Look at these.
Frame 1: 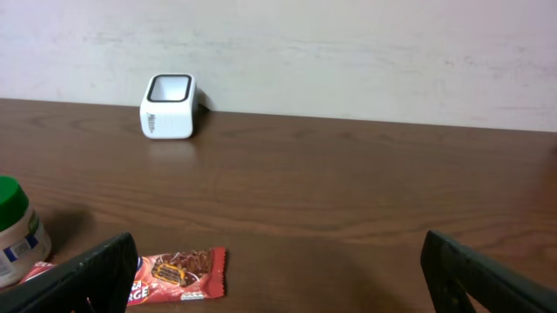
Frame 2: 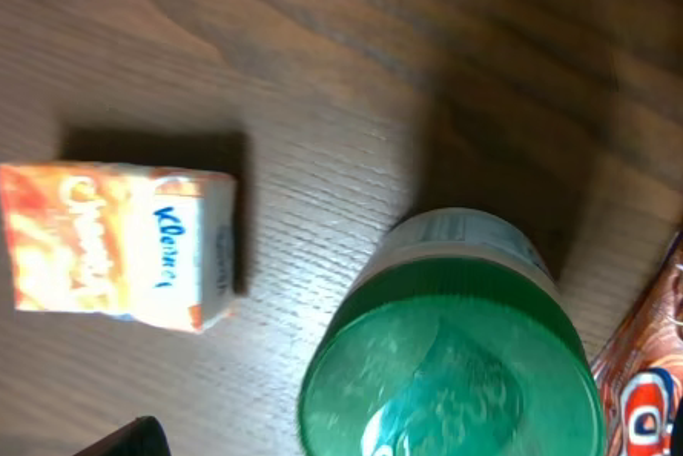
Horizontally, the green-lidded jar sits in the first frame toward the left.
